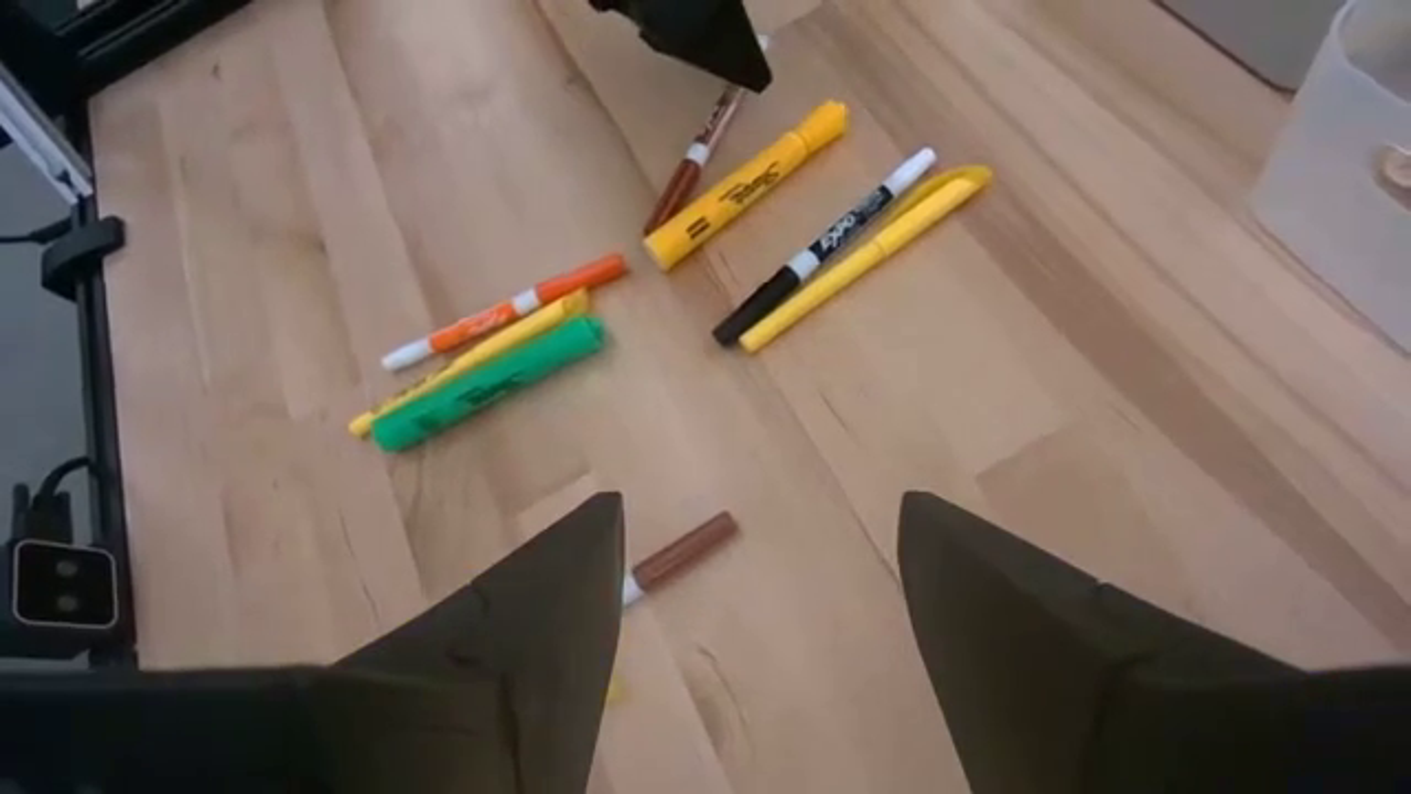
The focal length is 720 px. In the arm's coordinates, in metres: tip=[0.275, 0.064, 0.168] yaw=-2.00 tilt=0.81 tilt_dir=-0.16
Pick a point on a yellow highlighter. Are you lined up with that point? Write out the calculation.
Yellow highlighter: pixel (569, 307)
Where the gripper would land if lowered vertically: (854, 636)
Error right in the image ≈ -0.124 m
Error up in the image ≈ 0.155 m
Image right, in the arm's axes = (cos(yaw), sin(yaw)) = (cos(-2.00), sin(-2.00)) = (-0.416, -0.909)
Image up, in the arm's axes = (-sin(yaw), cos(yaw)) = (0.909, -0.416)
Move = error right × image right + error up × image up = -0.124 × (-0.416, -0.909) + 0.155 × (0.909, -0.416) = (0.192, 0.048) m
New position = tip + move = (0.275, 0.064) + (0.192, 0.048) = (0.467, 0.112) m
Length of the move = √(0.192² + 0.048²) = 0.198 m
Lined up (within 0.02 m)? 0.198 ≥ 0.02, so no
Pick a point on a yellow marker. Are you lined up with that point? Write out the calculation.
Yellow marker: pixel (957, 184)
Where the gripper would land if lowered vertically: (854, 636)
Error right in the image ≈ 0.063 m
Error up in the image ≈ 0.192 m
Image right, in the arm's axes = (cos(yaw), sin(yaw)) = (cos(-2.00), sin(-2.00)) = (-0.416, -0.909)
Image up, in the arm's axes = (-sin(yaw), cos(yaw)) = (0.909, -0.416)
Move = error right × image right + error up × image up = 0.063 × (-0.416, -0.909) + 0.192 × (0.909, -0.416) = (0.148, -0.137) m
New position = tip + move = (0.275, 0.064) + (0.148, -0.137) = (0.423, -0.073) m
Length of the move = √(0.148² + (-0.137)²) = 0.202 m
Lined up (within 0.02 m)? 0.202 ≥ 0.02, so no
